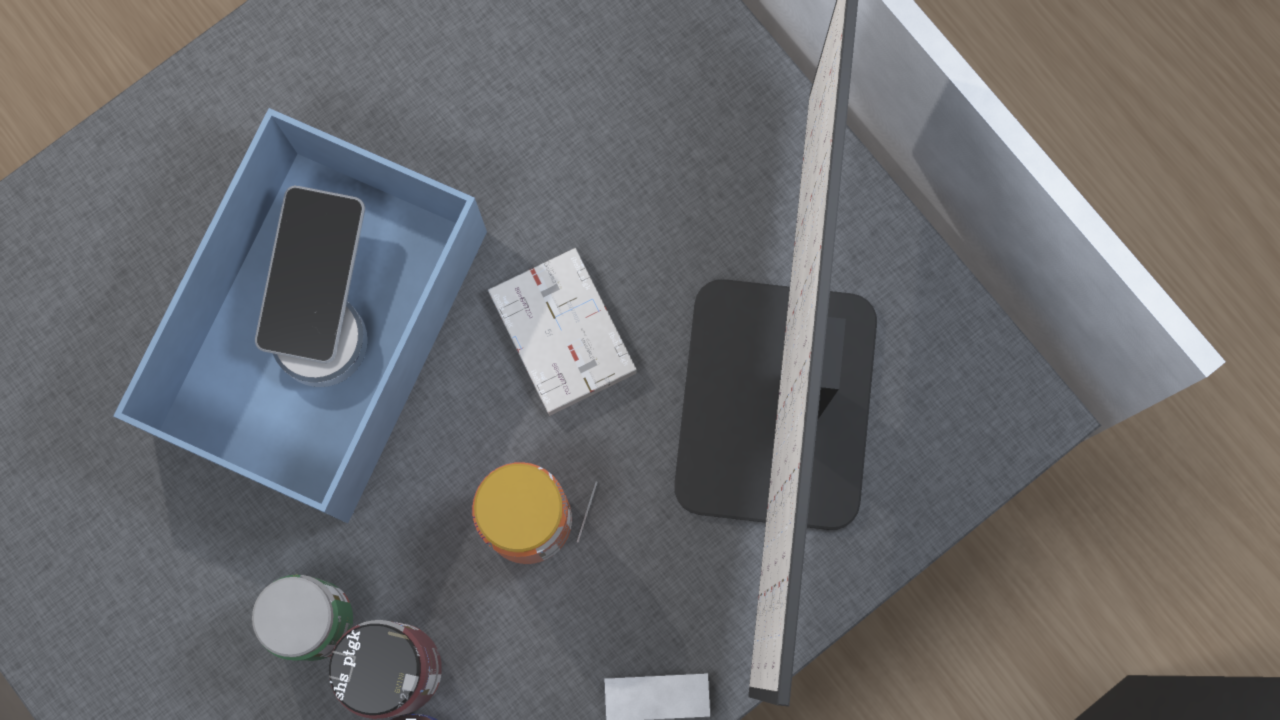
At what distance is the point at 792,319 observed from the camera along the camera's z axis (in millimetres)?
1432

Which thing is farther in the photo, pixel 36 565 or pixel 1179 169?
pixel 1179 169

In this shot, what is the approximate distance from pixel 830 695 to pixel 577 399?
0.796m

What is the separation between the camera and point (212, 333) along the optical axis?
1622 millimetres

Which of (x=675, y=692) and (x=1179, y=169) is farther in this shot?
(x=1179, y=169)

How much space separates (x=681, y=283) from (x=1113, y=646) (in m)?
0.933

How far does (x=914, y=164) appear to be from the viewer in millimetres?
1651

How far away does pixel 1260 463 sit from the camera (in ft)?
7.454

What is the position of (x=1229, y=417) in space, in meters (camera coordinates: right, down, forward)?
(0.770, 0.075, 2.283)

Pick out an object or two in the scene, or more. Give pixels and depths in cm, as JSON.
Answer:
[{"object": "phone", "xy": [310, 274], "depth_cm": 157.5}, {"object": "monitor", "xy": [751, 378], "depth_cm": 160.6}]

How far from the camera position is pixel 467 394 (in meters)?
1.614

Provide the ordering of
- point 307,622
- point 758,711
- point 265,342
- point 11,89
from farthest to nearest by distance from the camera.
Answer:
point 11,89 → point 758,711 → point 265,342 → point 307,622

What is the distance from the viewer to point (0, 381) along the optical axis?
161.8 centimetres

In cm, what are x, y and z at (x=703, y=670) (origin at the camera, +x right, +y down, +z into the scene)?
(5.7, 27.9, 157.0)

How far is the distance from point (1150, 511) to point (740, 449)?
0.884 meters

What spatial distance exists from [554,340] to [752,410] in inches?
7.57

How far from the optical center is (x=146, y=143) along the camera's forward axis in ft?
5.438

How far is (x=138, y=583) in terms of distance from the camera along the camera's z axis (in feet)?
5.201
